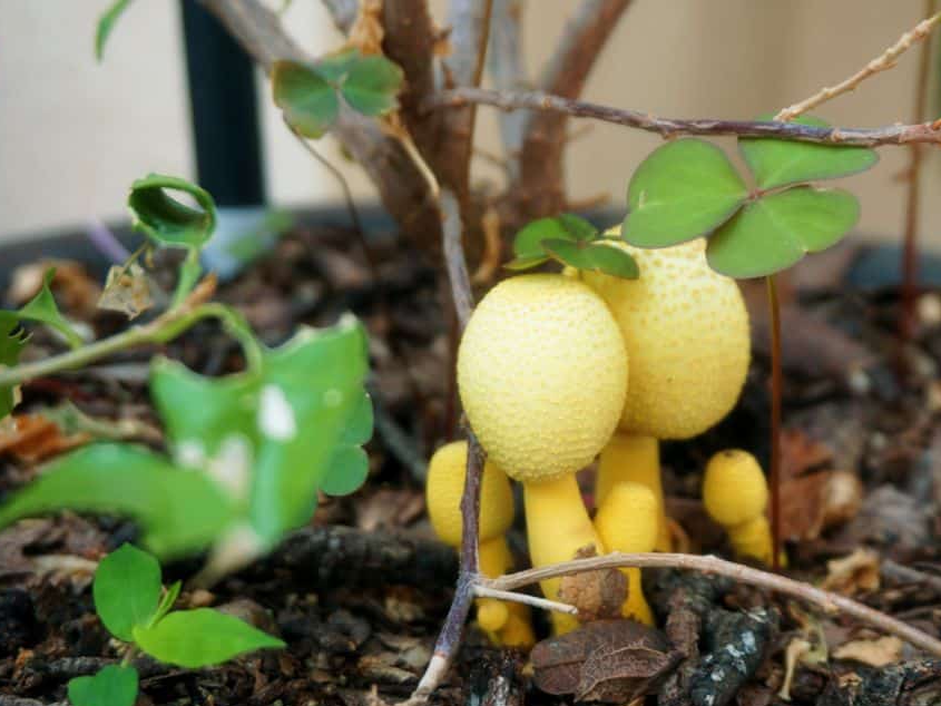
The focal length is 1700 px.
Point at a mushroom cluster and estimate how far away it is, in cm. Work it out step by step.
Pixel: (599, 408)
Endpoints: (483, 629), (696, 239)
Span in the image = √((696 - 483)² + (629 - 239)²) = 444 px
Actual span ≈ 7.4 cm
Distance = focal length · actual span / span in the image = 1700 · 7.4 / 444 = 28.3 cm
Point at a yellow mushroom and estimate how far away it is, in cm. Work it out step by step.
Pixel: (545, 403)
Endpoints: (535, 274), (564, 630)
Span in the image = √((564 - 535)² + (630 - 274)²) = 357 px
Actual span ≈ 5.6 cm
Distance = focal length · actual span / span in the image = 1700 · 5.6 / 357 = 26.7 cm
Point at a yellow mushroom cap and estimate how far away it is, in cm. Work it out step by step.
Pixel: (677, 340)
Endpoints: (666, 248), (690, 437)
Span in the image = √((690 - 666)² + (437 - 248)²) = 191 px
Actual span ≈ 3.2 cm
Distance = focal length · actual span / span in the image = 1700 · 3.2 / 191 = 28.5 cm
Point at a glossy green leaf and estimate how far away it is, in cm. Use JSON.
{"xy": [118, 492], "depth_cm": 19.2}
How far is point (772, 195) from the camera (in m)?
0.280
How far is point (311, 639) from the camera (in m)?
0.300
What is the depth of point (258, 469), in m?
0.191
